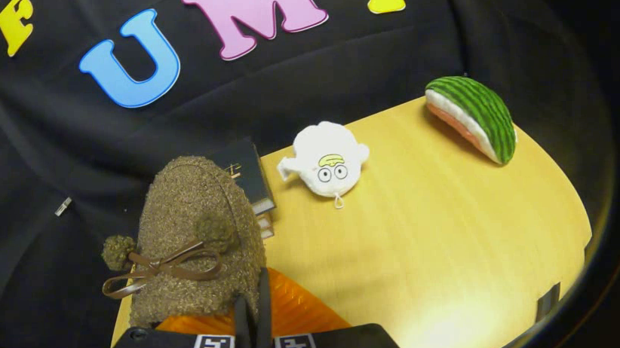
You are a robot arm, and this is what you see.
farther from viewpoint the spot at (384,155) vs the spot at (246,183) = spot at (384,155)
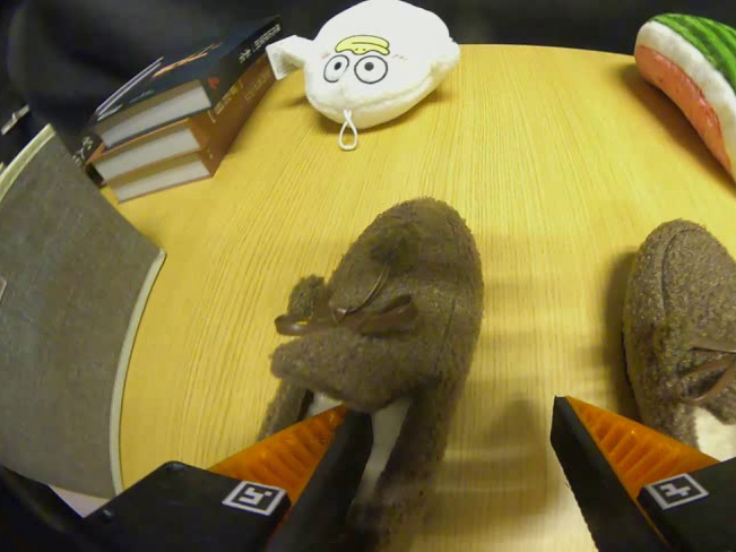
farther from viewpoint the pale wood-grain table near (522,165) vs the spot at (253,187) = spot at (253,187)
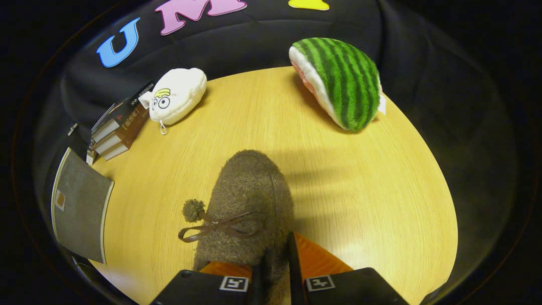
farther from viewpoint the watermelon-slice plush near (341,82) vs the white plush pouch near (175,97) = white plush pouch
